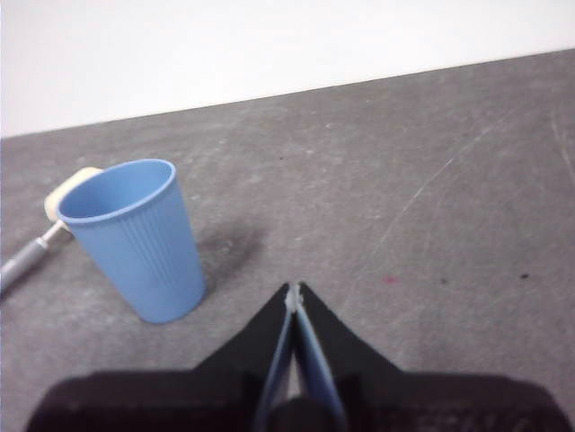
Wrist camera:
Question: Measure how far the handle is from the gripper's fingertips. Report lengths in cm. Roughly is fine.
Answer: 38 centimeters.

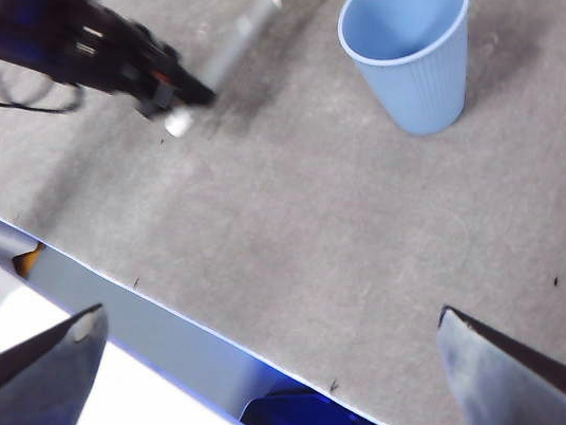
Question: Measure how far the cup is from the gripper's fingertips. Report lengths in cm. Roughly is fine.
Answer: 30 centimeters.

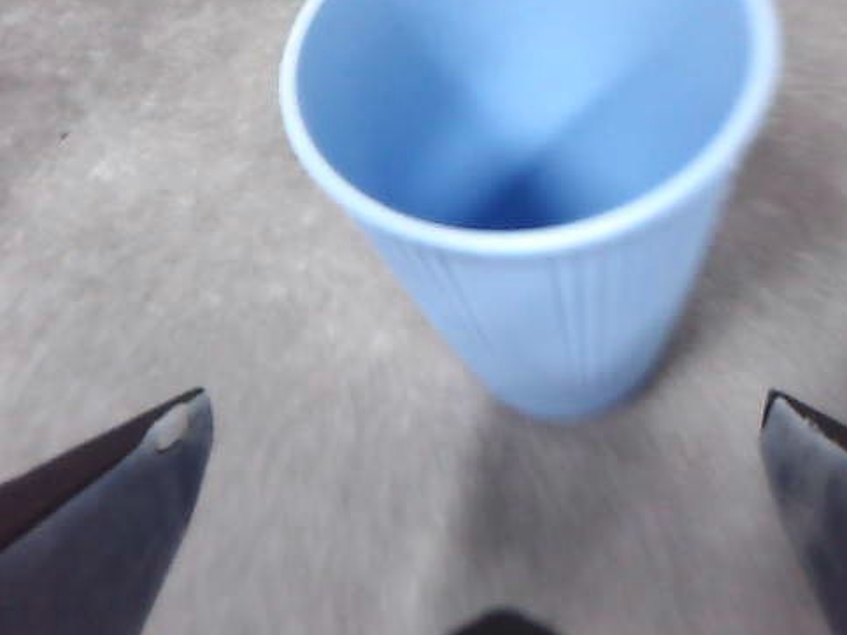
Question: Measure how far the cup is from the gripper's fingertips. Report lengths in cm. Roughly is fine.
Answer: 9 centimeters.

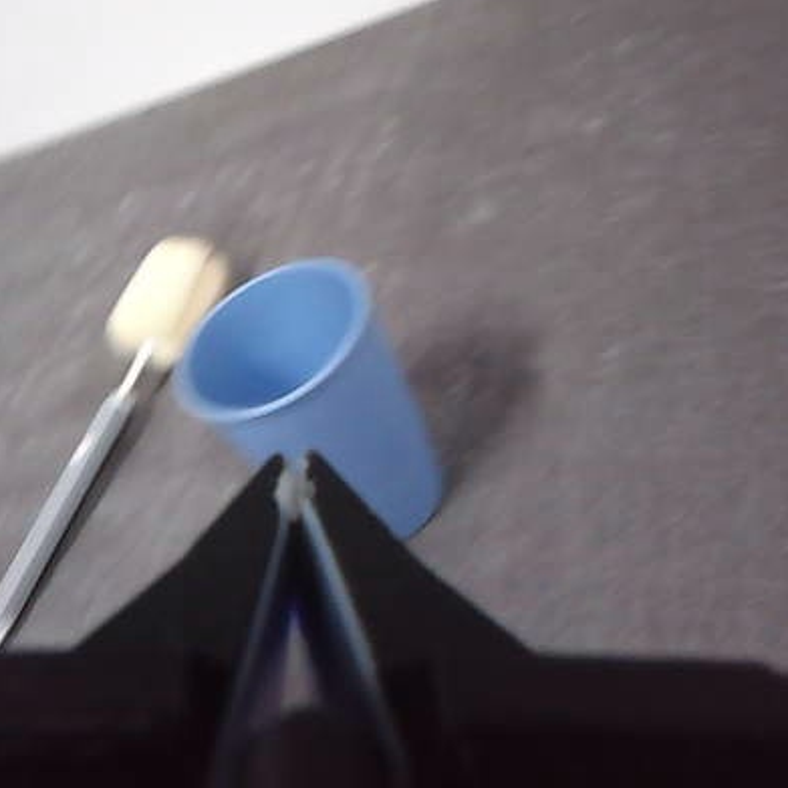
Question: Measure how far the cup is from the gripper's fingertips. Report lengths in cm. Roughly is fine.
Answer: 26 centimeters.

